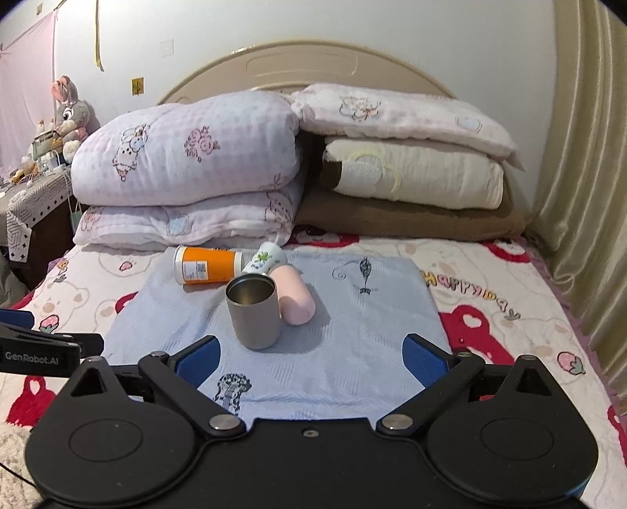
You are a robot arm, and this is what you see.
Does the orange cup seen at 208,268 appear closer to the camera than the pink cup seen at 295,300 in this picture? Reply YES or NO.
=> NO.
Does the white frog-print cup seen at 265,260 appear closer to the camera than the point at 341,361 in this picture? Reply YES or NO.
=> NO.
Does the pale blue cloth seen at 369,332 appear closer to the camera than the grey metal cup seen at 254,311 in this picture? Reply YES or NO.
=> NO.
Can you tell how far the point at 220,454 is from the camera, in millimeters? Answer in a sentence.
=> Seen from the camera, the point at 220,454 lies at a depth of 46 millimeters.
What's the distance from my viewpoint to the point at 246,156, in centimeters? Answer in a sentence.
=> From the viewpoint of this photo, the point at 246,156 is 56.1 centimeters away.
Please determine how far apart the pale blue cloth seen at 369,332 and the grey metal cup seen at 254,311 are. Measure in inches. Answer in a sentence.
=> The straight-line distance between the pale blue cloth seen at 369,332 and the grey metal cup seen at 254,311 is 8.0 inches.
